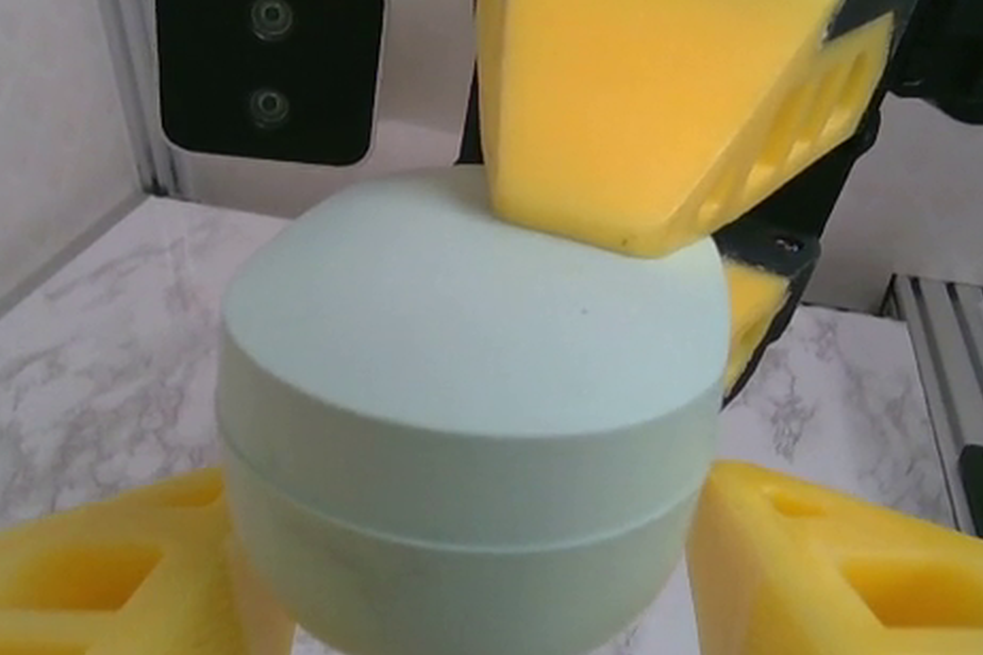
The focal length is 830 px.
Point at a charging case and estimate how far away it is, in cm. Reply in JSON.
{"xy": [462, 417], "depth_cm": 5.7}
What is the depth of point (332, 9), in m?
0.150
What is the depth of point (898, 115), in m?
0.660
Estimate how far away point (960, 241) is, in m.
0.703
